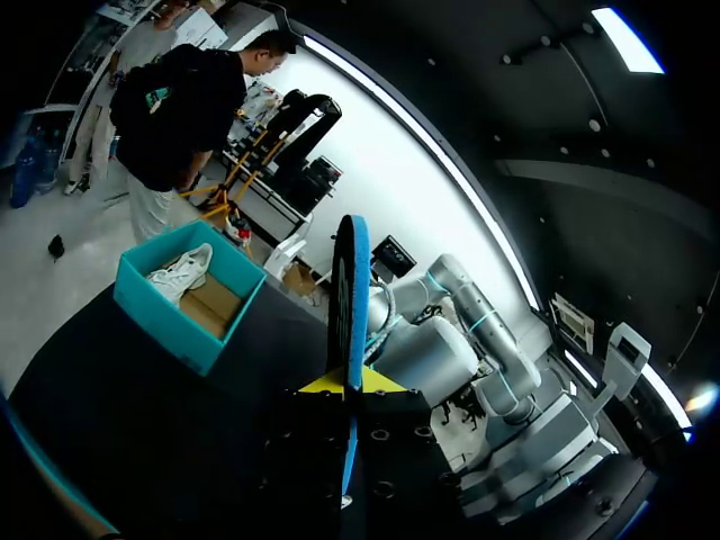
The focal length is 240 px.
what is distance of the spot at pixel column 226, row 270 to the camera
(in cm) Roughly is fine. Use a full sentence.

The spot at pixel column 226, row 270 is at a depth of 70 centimeters.

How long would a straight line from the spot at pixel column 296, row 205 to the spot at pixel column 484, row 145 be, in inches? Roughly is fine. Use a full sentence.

From the spot at pixel column 296, row 205 to the spot at pixel column 484, row 145 it is 101 inches.

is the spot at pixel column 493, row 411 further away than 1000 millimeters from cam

no

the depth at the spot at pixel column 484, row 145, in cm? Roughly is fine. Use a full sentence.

From the viewpoint of this photo, the spot at pixel column 484, row 145 is 249 centimeters away.

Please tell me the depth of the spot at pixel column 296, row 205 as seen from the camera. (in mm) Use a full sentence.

The spot at pixel column 296, row 205 appears at a camera distance of 2554 millimeters.

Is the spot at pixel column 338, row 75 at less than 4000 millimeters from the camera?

yes

